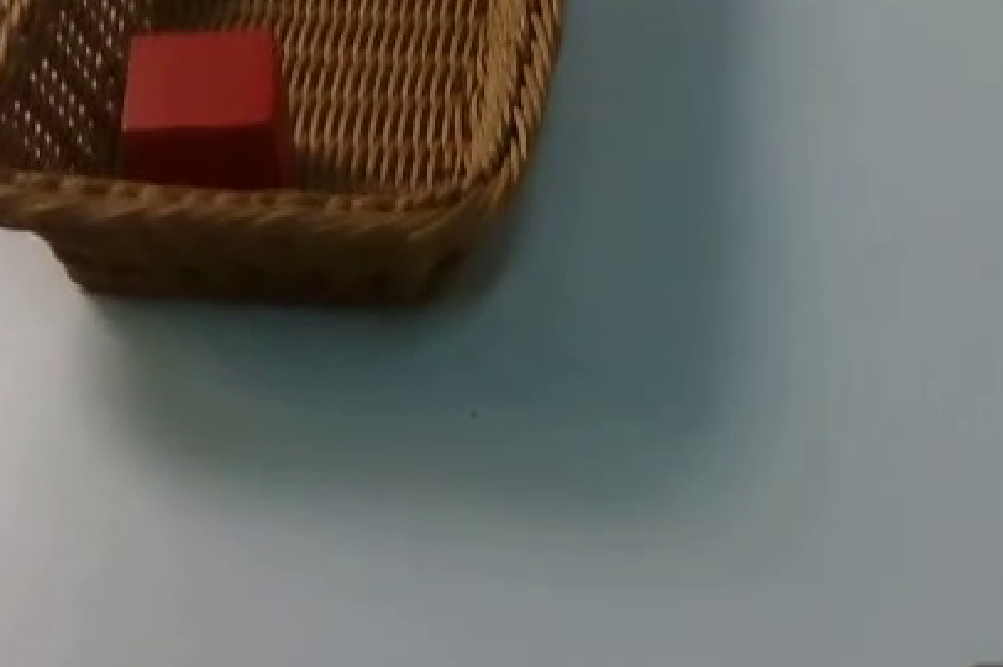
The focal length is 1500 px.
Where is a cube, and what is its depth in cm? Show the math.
Pixel: (203, 92)
Edges: (124, 109), (285, 109)
Size in the image = 285 - 124 = 161 px
True size: about 5.3 cm
Depth = focal length * true size / size in the image = 1500 * 5.3 / 161 = 49.4 cm
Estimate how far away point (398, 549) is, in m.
0.456
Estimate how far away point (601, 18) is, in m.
0.614
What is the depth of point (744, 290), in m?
0.517
